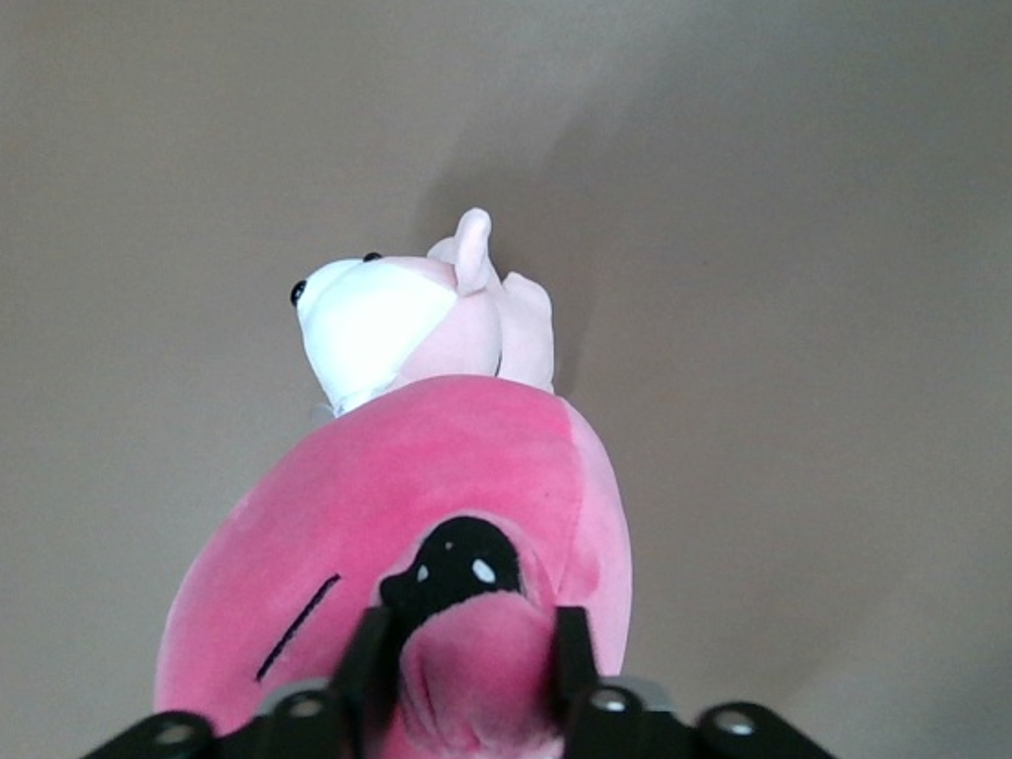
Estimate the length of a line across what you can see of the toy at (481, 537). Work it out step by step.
Real size ≈ 9.6 cm
Edges: (281, 461), (629, 594)
Size in the image = √((629 − 281)² + (594 − 461)²) = 373 px
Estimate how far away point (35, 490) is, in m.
0.575
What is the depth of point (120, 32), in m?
0.471
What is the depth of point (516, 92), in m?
0.472
